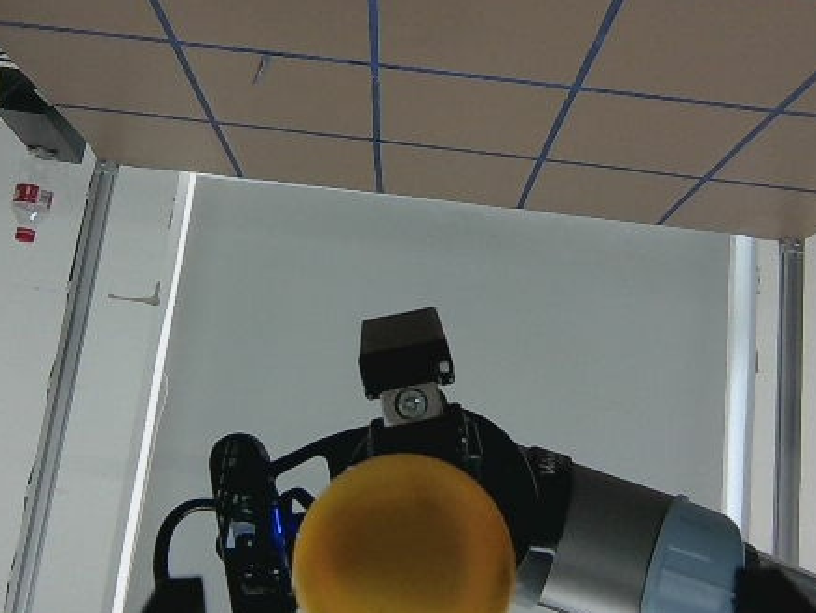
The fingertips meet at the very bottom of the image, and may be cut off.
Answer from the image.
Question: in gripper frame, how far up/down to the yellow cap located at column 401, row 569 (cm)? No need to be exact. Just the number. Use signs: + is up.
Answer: -3

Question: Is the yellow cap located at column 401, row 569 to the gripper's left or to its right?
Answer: left

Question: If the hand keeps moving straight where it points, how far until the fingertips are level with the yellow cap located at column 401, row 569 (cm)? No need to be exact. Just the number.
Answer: 7

